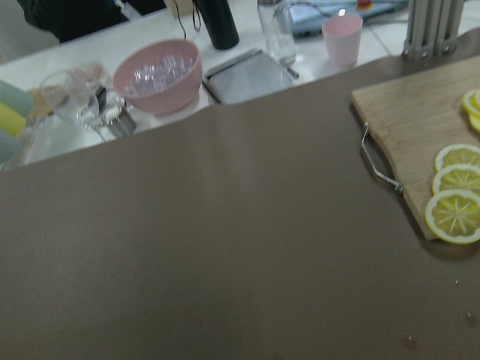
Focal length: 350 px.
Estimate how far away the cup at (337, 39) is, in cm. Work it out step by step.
Actual size ≈ 6.6 cm
Edges: (324, 38), (359, 42)
Apparent size = √((359 - 324)² + (42 - 38)²) = 35 px
Depth = focal length × actual size / apparent size = 350 × 6.6 / 35 = 66.0 cm
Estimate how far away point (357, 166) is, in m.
0.441
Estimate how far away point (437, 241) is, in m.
0.362
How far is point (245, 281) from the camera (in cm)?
39.3
